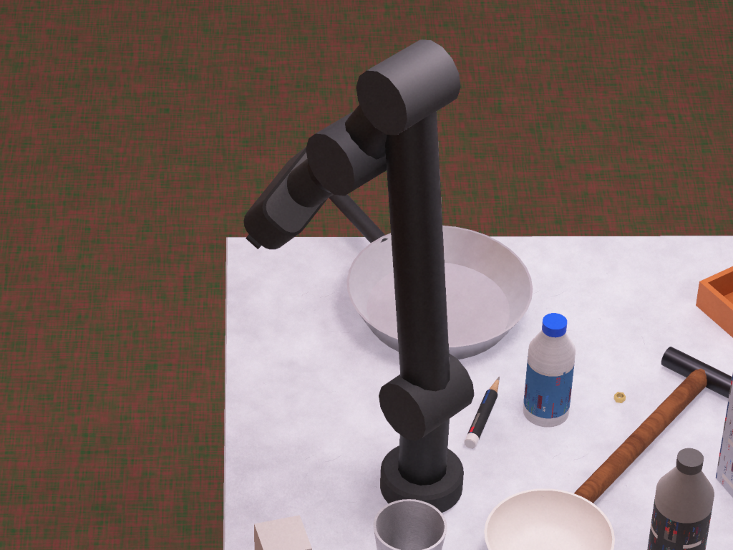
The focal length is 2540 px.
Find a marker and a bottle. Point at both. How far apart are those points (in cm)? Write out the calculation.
Marker: pixel (482, 415), depth ≈ 313.8 cm
Bottle: pixel (549, 374), depth ≈ 309.0 cm
Difference in the image plane ≈ 9.6 cm
Depth difference = 313.8 − 309.0 = 4.8 cm
Straight-line distance = √(difference in the image plane² + depth difference²) = √(9.6² + 4.8²) = 10.7 cm
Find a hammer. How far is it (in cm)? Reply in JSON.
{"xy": [658, 418], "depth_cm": 312.9}
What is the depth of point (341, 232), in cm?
441.7
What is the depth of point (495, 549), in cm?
296.3
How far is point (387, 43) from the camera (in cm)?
484.6
